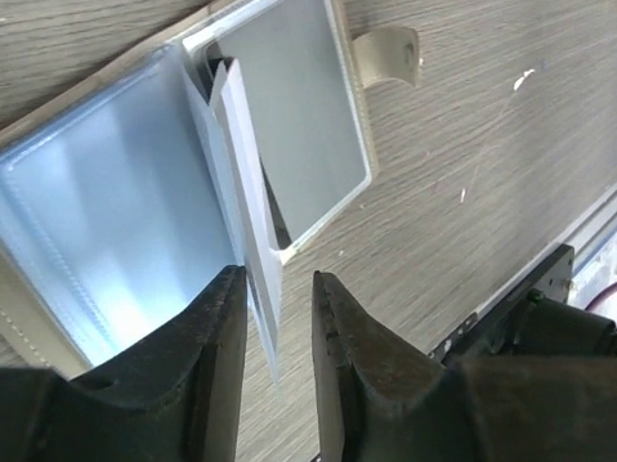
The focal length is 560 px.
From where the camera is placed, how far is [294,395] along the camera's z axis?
261 mm

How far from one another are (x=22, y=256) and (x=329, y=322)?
92mm

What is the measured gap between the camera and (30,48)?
0.447 ft

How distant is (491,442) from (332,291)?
0.09 metres

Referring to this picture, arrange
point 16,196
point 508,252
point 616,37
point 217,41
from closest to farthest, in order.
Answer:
1. point 16,196
2. point 217,41
3. point 508,252
4. point 616,37

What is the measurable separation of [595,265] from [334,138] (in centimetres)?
45.5

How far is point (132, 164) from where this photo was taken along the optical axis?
15.8cm

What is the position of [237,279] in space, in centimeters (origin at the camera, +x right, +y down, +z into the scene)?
(-1.7, 1.2, 13.2)

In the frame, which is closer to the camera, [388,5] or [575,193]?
[388,5]

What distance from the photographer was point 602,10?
0.43m

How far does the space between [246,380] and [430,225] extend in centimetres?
14.0

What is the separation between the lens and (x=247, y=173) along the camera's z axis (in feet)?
0.59

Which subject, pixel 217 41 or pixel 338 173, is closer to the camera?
pixel 217 41

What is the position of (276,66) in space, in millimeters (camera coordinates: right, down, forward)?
(-12, -59, 198)

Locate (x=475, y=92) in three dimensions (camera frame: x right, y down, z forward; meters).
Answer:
(0.093, -0.078, 0.312)

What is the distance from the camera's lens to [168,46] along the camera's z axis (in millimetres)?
163

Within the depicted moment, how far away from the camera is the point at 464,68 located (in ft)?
0.97

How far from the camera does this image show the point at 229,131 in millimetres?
166

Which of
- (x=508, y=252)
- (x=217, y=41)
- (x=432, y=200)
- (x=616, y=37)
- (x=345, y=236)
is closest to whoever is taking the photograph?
(x=217, y=41)

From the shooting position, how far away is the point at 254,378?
23.7 centimetres

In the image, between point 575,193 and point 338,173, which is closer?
point 338,173

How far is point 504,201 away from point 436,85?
0.435ft

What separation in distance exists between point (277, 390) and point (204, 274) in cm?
8.7
